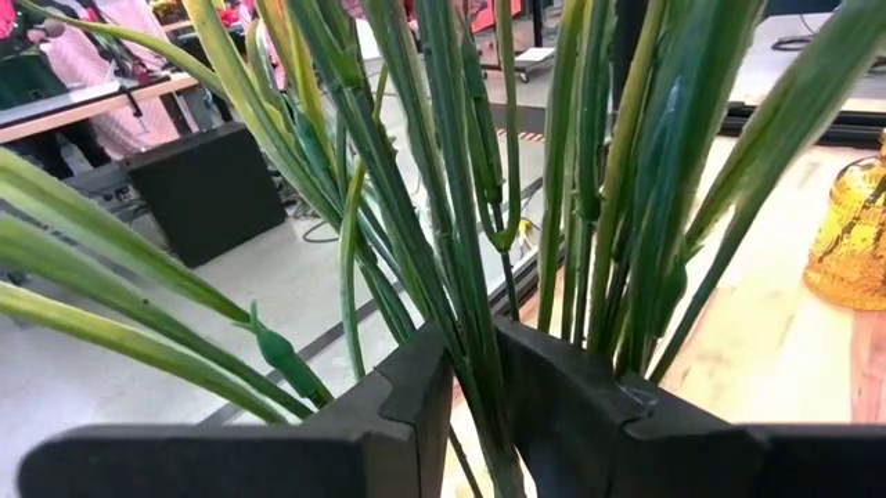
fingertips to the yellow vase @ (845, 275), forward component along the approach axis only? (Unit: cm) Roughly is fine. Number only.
21
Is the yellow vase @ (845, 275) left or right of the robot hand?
right
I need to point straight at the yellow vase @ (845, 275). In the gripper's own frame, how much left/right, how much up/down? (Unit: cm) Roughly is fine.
right 29 and down 8
